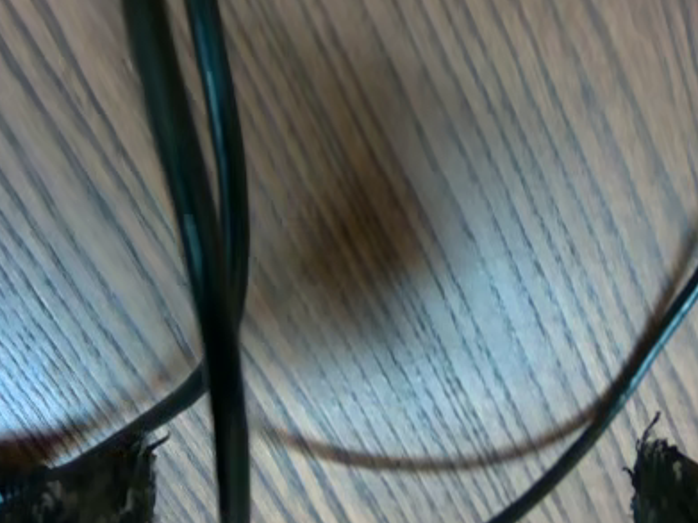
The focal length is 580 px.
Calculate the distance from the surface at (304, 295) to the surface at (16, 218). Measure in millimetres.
~68 mm
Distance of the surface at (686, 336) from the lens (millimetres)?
~164 mm
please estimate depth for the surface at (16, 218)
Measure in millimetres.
~140 mm
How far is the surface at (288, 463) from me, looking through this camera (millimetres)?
~161 mm
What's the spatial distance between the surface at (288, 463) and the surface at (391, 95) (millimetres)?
~101 mm
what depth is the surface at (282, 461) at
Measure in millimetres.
~160 mm
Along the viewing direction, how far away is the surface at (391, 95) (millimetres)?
~141 mm
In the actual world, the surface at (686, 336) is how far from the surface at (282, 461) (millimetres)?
~123 mm
